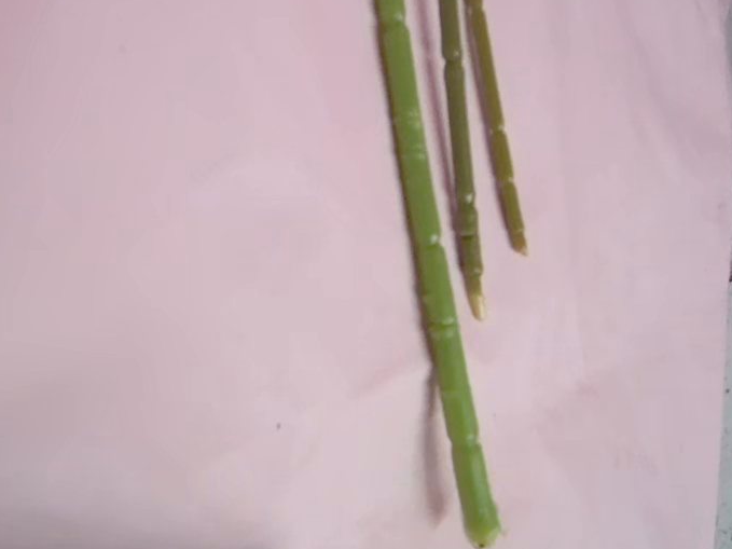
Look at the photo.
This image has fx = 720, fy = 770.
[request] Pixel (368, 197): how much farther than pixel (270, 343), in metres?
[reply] 0.02 m
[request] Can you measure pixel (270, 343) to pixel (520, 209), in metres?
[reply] 0.08 m
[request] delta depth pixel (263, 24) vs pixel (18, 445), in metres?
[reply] 0.03 m
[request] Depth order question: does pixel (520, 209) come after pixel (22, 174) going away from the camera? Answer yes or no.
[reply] yes
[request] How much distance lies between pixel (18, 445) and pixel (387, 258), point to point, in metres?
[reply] 0.07 m
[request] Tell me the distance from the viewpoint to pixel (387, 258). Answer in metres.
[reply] 0.13 m
